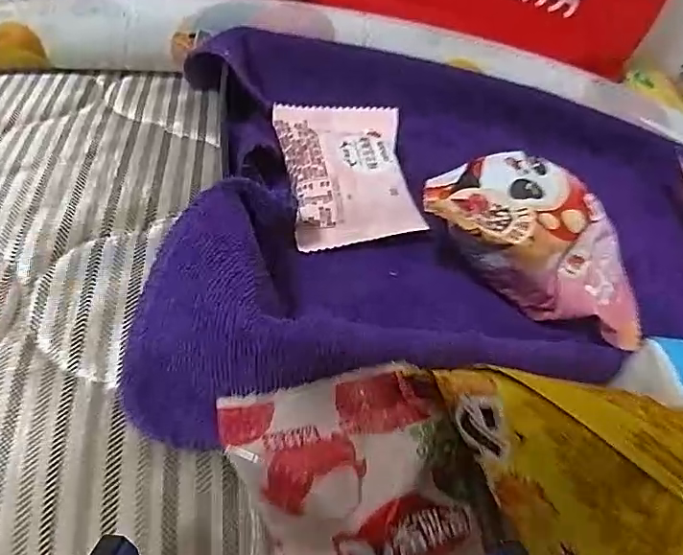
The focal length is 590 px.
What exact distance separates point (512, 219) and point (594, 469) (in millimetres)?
99

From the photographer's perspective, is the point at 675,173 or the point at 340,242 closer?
the point at 340,242

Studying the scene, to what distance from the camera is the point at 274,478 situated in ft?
0.396

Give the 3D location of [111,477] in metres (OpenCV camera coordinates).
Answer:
(-0.061, 0.051, 0.141)

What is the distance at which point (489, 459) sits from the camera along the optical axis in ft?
0.416

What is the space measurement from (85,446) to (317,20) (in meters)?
0.245

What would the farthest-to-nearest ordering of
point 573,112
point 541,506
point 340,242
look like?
point 573,112, point 340,242, point 541,506

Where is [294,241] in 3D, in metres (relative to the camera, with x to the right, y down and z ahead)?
(-0.017, -0.013, 0.215)

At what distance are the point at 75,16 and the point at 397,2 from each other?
0.197 m

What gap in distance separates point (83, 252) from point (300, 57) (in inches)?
6.22

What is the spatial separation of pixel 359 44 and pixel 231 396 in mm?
232

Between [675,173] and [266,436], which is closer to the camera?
[266,436]

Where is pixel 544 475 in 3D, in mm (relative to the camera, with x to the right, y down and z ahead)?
(46, 43, 121)

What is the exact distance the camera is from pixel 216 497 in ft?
0.477

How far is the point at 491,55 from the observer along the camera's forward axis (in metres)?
0.329

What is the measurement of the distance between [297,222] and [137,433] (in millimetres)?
101

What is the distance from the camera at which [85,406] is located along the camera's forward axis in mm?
155

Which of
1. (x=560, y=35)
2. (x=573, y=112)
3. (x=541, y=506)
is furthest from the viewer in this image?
(x=560, y=35)

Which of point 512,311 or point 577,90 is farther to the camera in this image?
point 577,90

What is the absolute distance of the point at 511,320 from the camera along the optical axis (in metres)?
0.216

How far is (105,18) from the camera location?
0.884ft

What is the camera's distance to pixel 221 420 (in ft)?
0.416

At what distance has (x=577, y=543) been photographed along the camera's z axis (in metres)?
0.115
